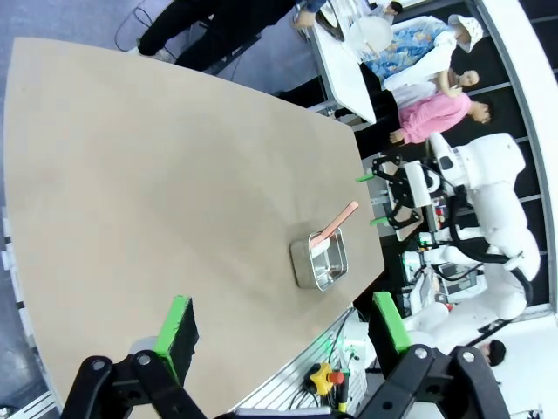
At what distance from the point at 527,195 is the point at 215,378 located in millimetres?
4452

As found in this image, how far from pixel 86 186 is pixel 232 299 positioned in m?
0.294

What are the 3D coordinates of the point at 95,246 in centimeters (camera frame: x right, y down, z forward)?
(-22.2, 3.9, 34.0)

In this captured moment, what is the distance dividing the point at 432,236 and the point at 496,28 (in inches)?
130.50

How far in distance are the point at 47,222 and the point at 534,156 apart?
4643 millimetres

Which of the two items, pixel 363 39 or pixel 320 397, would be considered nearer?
pixel 320 397

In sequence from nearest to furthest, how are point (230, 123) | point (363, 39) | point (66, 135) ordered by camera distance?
point (66, 135)
point (230, 123)
point (363, 39)

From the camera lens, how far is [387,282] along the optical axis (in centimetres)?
220.0

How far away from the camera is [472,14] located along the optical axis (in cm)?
365.8

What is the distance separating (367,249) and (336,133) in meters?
0.427

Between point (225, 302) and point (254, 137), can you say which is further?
point (254, 137)

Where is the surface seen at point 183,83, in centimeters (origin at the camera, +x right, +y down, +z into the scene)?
(-16.8, -23.2, 51.3)

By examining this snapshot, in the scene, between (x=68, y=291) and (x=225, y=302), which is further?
(x=225, y=302)

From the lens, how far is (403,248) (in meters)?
2.154

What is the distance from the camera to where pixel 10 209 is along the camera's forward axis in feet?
0.836

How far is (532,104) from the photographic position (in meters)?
2.990

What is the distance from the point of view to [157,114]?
45.7 cm

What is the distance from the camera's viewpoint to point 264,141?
0.690 metres

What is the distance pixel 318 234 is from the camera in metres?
0.686

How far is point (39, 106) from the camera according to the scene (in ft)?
0.969

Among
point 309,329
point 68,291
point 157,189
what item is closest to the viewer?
point 68,291

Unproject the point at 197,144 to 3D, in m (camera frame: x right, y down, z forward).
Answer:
(-0.138, -0.119, 0.518)

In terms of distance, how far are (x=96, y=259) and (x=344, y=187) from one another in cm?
83.8
